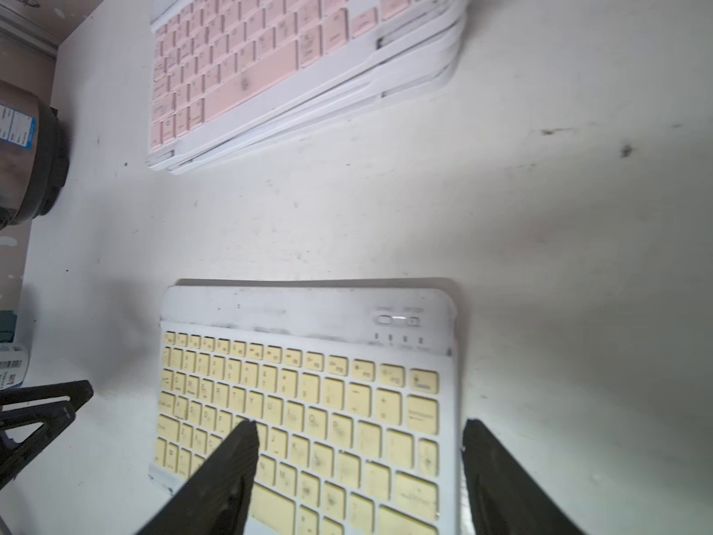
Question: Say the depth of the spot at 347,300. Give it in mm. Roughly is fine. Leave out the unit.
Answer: 175

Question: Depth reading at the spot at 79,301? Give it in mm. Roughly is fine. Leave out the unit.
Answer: 367

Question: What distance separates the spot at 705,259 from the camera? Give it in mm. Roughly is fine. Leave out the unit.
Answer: 103

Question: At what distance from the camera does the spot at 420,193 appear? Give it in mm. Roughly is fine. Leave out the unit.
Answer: 160

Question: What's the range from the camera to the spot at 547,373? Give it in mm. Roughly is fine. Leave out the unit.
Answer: 125

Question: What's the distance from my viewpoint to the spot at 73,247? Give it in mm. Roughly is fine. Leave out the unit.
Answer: 396

